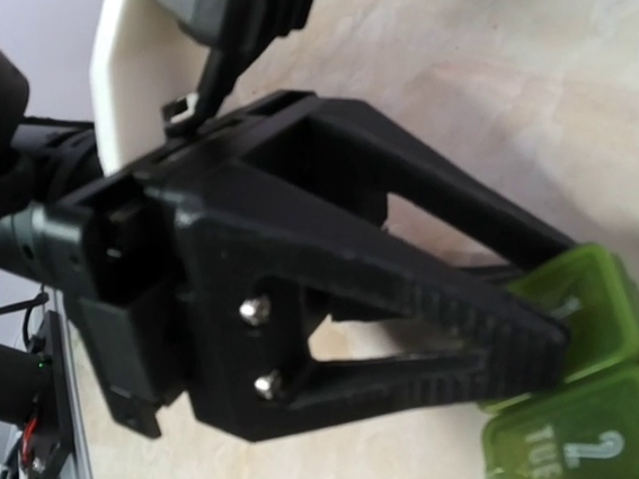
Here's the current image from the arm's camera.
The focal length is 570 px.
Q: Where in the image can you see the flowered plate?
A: This image doesn't seem to have a flowered plate in it.
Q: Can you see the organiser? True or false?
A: true
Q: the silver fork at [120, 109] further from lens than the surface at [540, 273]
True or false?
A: I can't spot any silver fork.
